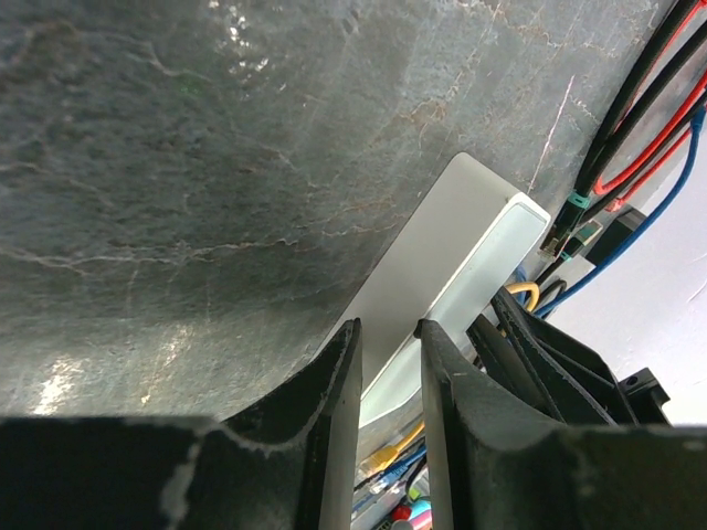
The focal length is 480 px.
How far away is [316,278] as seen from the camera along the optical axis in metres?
0.13

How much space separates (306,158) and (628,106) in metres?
0.20

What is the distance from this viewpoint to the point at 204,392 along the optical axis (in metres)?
0.13

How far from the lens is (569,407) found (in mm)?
188

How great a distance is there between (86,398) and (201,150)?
0.180ft

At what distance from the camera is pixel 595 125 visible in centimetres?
22.9

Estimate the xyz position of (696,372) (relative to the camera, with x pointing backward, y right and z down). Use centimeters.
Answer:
(-76.5, 59.0, 18.6)

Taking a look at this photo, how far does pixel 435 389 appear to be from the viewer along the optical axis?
0.09m

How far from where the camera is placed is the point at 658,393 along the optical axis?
21.7 cm

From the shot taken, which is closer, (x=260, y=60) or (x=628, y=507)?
(x=628, y=507)

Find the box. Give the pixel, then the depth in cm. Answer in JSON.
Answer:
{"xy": [463, 237], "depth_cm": 13.9}

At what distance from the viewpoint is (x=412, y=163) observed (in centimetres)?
12.5

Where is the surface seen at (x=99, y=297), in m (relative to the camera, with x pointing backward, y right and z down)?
(-0.082, -0.041, 0.005)

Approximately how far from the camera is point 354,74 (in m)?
0.09

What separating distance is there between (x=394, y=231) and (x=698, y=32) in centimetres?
19.4

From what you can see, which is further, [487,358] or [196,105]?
[487,358]

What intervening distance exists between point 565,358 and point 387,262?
123 mm

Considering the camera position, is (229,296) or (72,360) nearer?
(72,360)
